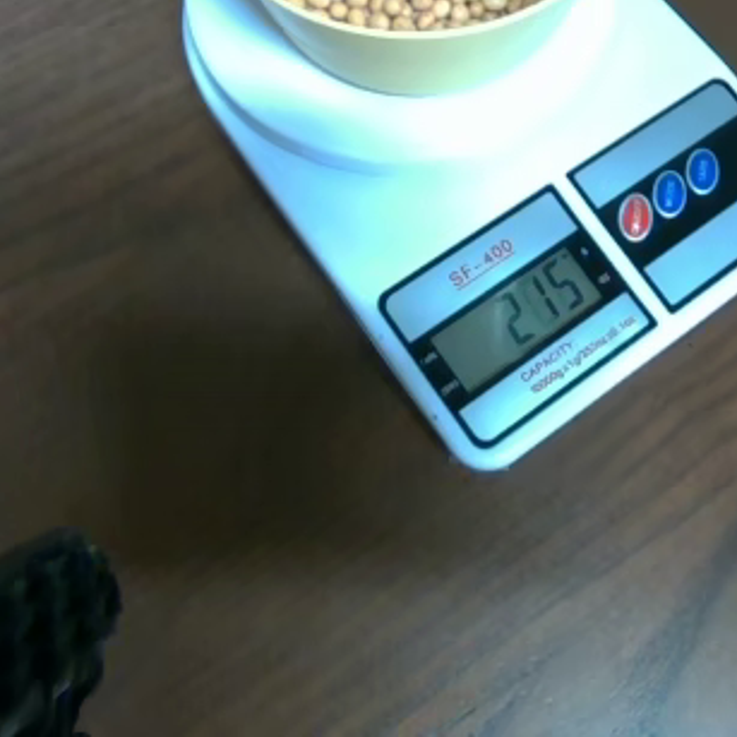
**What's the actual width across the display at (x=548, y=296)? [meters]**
approximately 0.021 m

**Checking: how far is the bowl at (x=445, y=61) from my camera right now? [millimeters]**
approximately 207 mm

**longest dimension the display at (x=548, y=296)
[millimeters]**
approximately 51 mm

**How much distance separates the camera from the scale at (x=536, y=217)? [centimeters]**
approximately 24.5 cm

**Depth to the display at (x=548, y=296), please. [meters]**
approximately 0.239 m

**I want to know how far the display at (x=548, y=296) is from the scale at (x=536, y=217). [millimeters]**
approximately 26 mm

